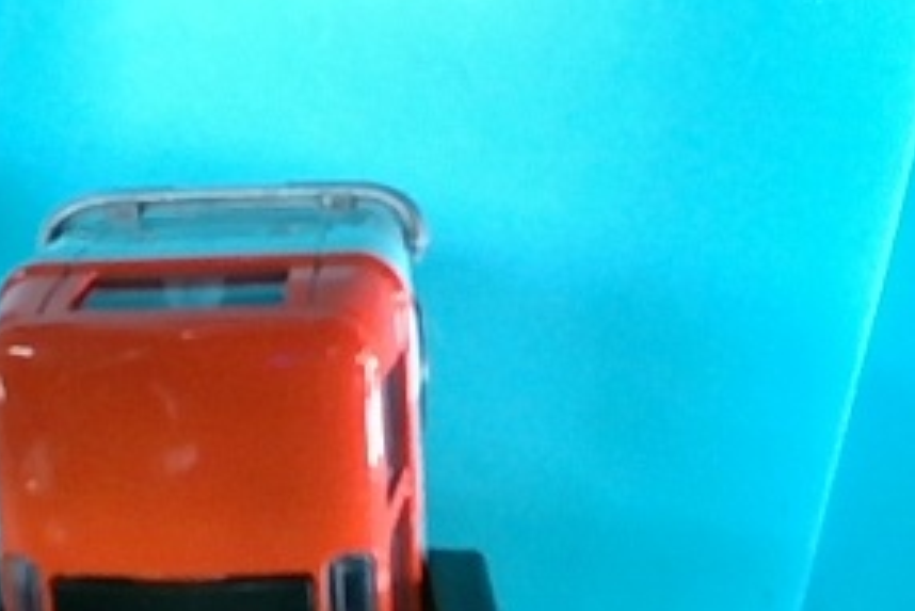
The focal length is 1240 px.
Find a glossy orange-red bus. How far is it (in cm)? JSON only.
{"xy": [203, 353], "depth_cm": 12.5}
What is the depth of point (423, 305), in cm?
28.8
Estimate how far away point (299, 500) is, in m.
0.125
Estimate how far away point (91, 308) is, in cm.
13.1
